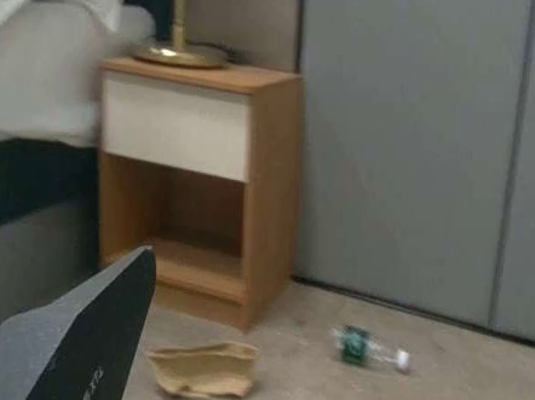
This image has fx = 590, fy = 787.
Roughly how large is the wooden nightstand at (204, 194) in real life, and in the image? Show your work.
True size ≈ 49.6 cm
Edge pixels: (99, 191), (298, 197)
Size in pixels = sqrt((298 - 99)^2 + (197 - 191)^2) = 199 px
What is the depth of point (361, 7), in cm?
139.0
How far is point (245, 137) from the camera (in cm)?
130.2
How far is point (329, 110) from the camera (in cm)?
150.2
